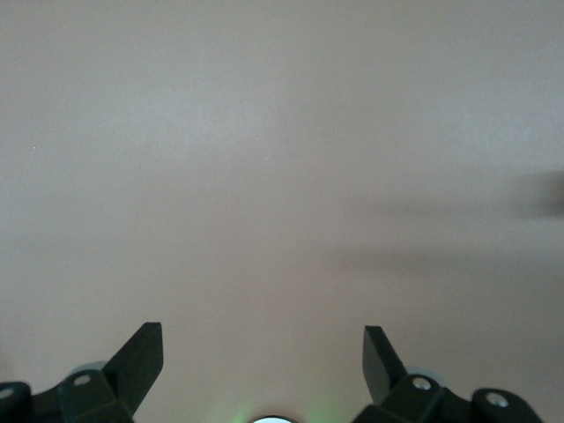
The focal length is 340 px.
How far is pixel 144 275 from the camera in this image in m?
0.669

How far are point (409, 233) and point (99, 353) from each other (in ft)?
2.197

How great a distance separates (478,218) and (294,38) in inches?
17.87

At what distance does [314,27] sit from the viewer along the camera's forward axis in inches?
22.56

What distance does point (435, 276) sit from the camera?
0.632 m

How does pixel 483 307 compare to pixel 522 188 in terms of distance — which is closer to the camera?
pixel 522 188

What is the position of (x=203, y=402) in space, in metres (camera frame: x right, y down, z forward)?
(-0.171, 0.392, 0.710)

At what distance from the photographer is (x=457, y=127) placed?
58.6 centimetres

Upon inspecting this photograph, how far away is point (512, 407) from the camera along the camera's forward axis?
0.092 meters

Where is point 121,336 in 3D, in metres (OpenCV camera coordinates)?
(-0.335, 0.248, 0.695)

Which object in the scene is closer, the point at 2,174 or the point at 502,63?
the point at 502,63

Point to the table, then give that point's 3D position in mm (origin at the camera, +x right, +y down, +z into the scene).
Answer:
[282,132], at (-4, -147, 606)

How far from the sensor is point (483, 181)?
1.964 ft

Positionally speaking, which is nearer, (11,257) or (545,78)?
(545,78)

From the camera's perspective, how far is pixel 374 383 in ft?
0.417

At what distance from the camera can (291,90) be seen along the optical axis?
59.3 centimetres

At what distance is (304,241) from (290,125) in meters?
0.212

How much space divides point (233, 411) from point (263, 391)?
8.0 centimetres
